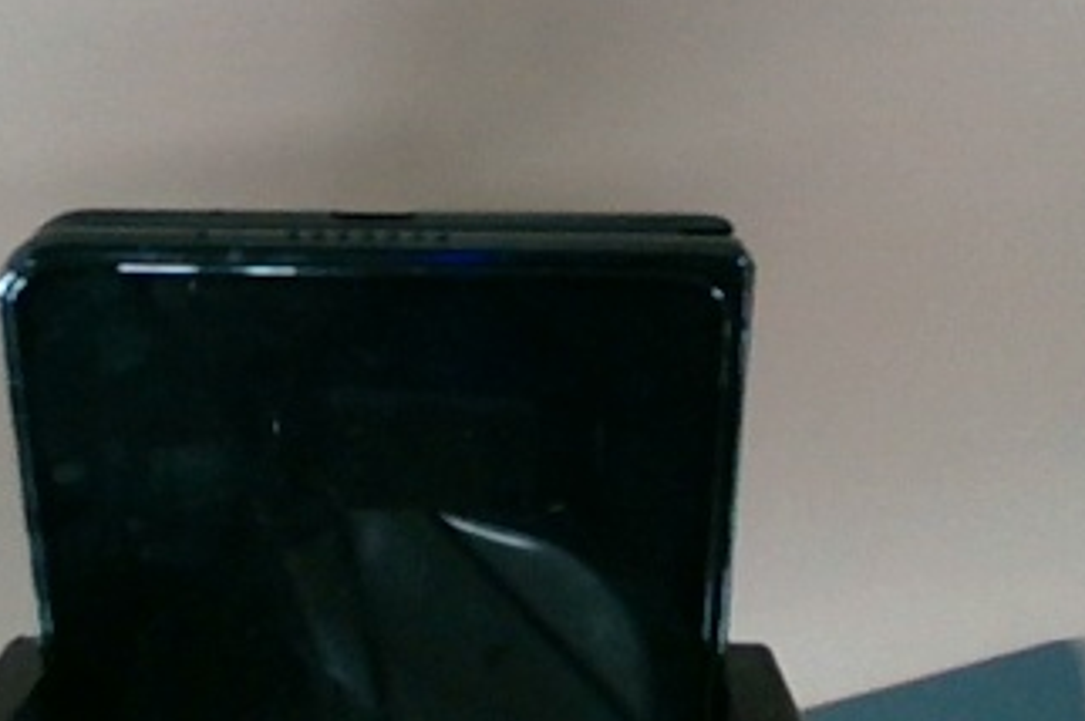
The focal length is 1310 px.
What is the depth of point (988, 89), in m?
0.327
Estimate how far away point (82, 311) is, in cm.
12.3
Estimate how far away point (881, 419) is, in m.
0.366
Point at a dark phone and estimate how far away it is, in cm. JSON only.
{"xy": [382, 476], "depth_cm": 12.7}
